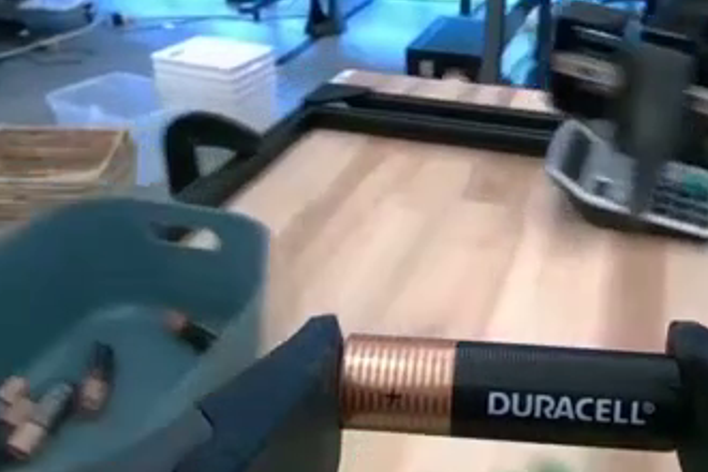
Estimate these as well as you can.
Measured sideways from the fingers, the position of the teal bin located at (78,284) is 0.238 metres left.
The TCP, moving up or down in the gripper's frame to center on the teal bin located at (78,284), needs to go 0.117 metres down.
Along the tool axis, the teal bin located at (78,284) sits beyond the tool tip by 0.290 metres.
